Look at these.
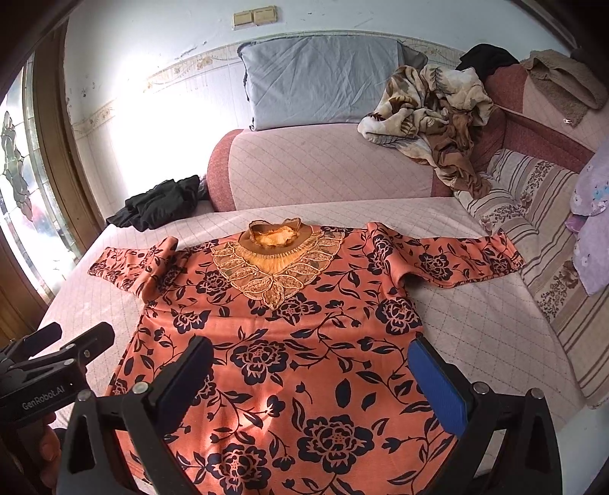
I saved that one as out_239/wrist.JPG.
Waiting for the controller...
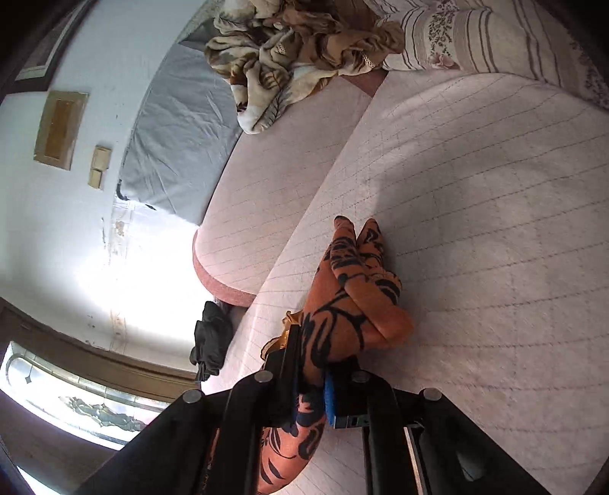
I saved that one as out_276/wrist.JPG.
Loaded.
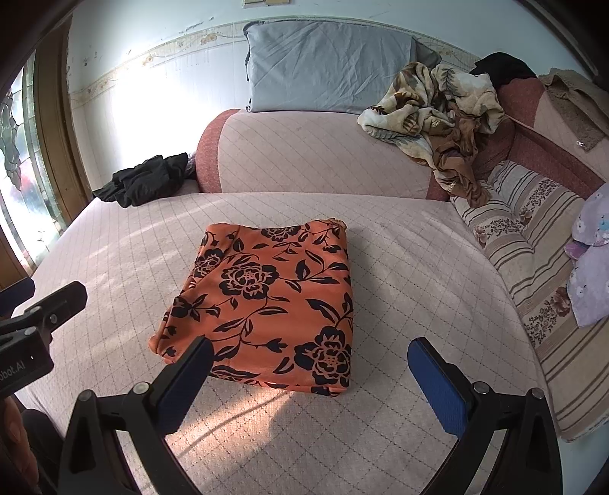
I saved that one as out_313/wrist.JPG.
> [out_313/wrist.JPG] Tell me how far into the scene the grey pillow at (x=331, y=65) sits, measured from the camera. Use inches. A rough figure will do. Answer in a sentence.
It's about 22 inches away.
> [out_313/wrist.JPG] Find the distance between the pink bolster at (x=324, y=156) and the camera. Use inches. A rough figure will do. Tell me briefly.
About 26 inches.
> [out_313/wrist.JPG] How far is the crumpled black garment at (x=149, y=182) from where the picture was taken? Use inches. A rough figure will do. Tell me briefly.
Depth: 23 inches.
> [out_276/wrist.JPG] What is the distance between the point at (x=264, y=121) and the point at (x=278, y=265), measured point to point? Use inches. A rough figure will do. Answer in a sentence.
That's roughly 14 inches.
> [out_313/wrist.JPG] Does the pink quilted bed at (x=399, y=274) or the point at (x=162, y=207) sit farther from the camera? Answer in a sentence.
The point at (x=162, y=207) is farther.
